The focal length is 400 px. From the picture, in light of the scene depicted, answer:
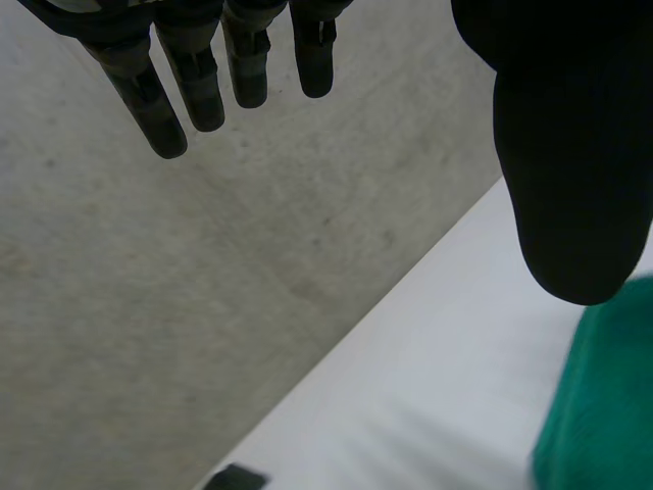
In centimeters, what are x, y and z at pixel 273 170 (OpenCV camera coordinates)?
(-9.0, -13.0, 67.1)

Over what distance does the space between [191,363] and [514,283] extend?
46.1cm

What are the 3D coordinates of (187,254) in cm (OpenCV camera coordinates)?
(-21.5, 1.0, 61.2)

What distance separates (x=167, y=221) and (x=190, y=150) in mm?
118

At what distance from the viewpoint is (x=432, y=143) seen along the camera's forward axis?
78.3cm

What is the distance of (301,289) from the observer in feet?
2.188

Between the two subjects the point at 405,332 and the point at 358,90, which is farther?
the point at 358,90

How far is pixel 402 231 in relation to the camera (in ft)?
2.434

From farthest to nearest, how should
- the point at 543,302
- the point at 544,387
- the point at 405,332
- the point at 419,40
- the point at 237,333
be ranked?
the point at 419,40
the point at 237,333
the point at 405,332
the point at 543,302
the point at 544,387

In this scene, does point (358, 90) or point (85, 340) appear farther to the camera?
point (358, 90)

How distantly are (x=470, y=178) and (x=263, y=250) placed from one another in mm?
446

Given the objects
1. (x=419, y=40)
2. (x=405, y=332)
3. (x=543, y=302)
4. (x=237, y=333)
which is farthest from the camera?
(x=419, y=40)

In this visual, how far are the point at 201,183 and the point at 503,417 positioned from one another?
0.522 metres

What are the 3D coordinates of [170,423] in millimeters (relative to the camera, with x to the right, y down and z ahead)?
(-229, 255, 581)

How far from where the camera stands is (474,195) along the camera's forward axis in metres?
0.806

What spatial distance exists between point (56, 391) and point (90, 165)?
318 mm

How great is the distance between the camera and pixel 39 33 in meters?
0.574

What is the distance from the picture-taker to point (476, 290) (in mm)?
486

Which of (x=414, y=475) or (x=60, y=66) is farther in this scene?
(x=60, y=66)

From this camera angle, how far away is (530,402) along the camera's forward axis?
0.290m

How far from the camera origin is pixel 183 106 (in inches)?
24.79

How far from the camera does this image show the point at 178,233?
2.004 feet

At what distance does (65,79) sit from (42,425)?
48.6cm
